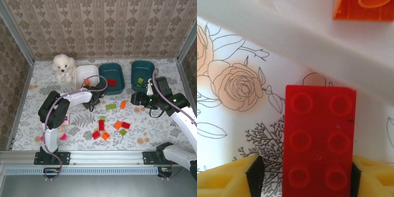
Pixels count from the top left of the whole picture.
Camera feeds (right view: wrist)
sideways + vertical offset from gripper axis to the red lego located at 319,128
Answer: right: 0.006 m and up: 0.030 m
